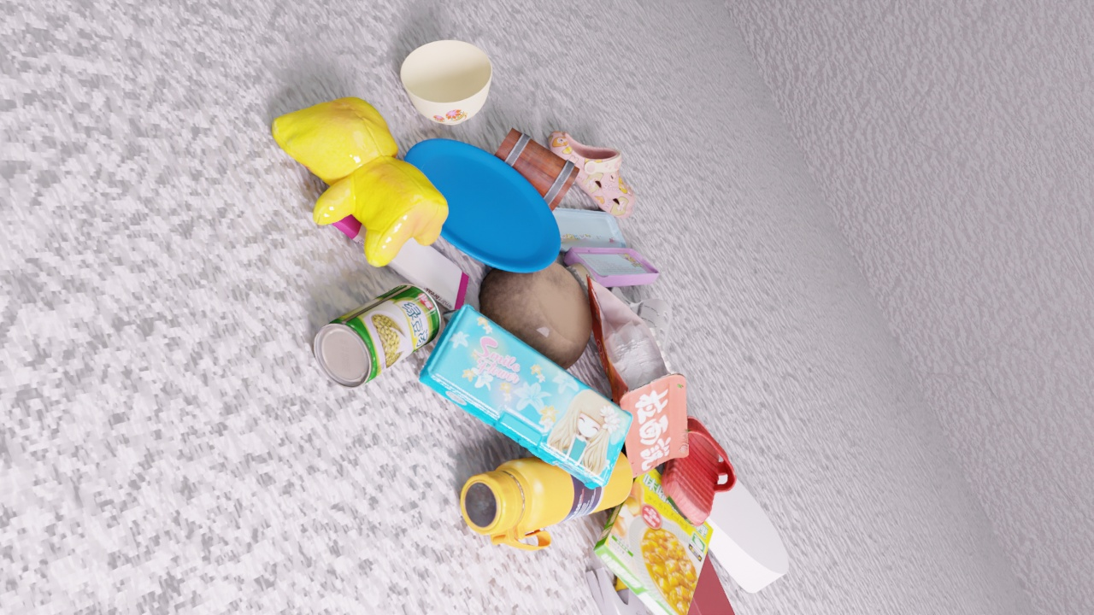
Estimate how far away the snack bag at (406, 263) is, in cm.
88.2
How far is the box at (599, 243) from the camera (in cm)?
123.5
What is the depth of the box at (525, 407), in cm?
84.9
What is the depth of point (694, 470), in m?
1.040
